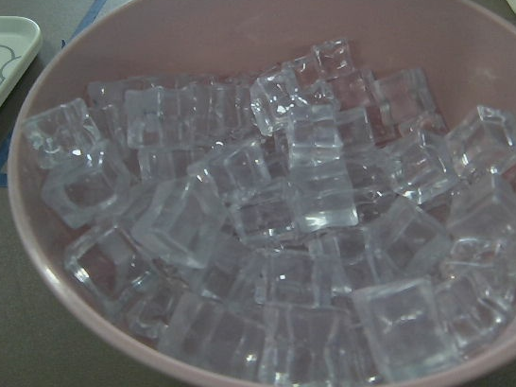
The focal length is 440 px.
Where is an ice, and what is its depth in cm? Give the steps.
Pixel: (63, 131)
Endpoints: (32, 146), (93, 121)
Apparent size = √((93 - 32)² + (146 - 121)²) = 66 px
Actual size ≈ 2.5 cm
Distance = focal length · actual size / apparent size = 440 · 2.5 / 66 = 16.7 cm
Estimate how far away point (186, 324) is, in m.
0.140
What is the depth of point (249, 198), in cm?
18.8
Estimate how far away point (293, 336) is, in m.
0.135
